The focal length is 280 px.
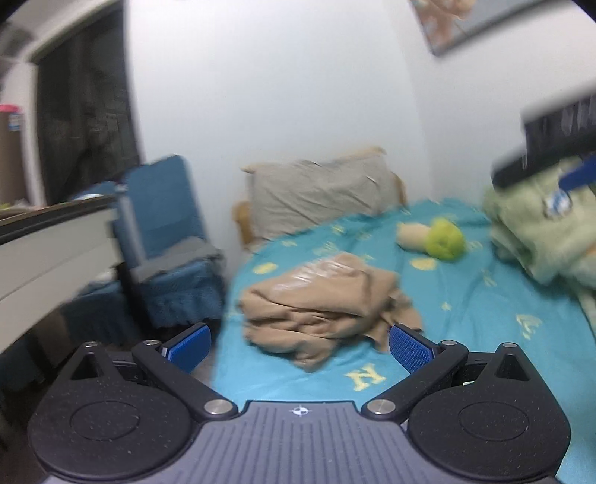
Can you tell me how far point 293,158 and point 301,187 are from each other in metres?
0.244

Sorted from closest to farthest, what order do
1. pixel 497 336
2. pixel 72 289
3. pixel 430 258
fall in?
pixel 497 336, pixel 72 289, pixel 430 258

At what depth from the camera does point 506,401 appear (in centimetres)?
5.0

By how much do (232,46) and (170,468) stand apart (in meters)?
1.620

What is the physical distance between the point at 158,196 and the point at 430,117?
1482mm

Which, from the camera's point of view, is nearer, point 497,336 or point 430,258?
point 497,336

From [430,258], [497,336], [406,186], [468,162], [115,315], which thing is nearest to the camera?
[497,336]

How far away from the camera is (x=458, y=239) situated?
63.7 cm

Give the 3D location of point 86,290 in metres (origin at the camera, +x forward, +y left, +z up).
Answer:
(1.013, 1.007, -0.145)

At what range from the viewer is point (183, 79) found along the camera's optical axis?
3.719 ft

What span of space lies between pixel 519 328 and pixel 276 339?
1.259ft

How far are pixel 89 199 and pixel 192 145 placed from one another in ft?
2.758

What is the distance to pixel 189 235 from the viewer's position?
4.357 ft

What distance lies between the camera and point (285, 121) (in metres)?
1.263

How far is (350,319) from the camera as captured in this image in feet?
1.294

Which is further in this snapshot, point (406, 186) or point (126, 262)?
point (406, 186)

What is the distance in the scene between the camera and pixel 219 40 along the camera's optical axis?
109.0cm

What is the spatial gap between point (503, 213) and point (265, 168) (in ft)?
3.258

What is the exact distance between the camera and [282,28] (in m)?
1.109

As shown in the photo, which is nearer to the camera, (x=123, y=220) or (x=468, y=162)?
(x=468, y=162)

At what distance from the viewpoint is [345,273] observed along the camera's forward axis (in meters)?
0.437

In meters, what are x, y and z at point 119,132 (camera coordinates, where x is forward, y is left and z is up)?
(1.215, 1.036, 0.728)

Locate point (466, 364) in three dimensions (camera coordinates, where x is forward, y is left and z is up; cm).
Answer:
(8.2, -6.0, -3.8)
